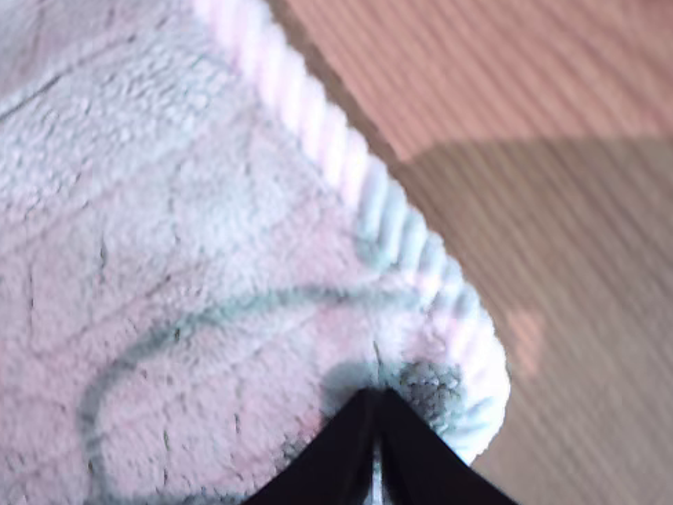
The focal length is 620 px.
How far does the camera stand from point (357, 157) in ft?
0.410

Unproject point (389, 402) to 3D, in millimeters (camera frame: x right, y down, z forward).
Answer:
(10, 29, 120)

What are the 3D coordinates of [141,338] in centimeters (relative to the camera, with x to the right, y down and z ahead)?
(-4.0, 1.8, 13.0)

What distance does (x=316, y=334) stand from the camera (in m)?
0.126

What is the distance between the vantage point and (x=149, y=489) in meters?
0.132

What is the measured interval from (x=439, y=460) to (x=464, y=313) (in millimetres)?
34

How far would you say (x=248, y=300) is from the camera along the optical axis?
12.8 cm

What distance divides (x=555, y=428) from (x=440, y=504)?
2.57 inches

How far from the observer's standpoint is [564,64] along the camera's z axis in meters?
0.128

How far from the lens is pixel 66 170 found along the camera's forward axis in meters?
0.127

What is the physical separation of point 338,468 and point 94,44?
0.091m

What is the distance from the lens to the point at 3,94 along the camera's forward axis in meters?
0.125

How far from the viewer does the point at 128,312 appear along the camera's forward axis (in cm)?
13.0

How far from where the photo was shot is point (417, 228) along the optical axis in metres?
0.124

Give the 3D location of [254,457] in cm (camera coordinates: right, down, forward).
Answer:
(-1.7, 4.3, 12.9)

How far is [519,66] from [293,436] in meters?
0.089

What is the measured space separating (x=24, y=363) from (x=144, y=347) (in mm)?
25

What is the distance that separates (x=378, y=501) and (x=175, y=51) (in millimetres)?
95
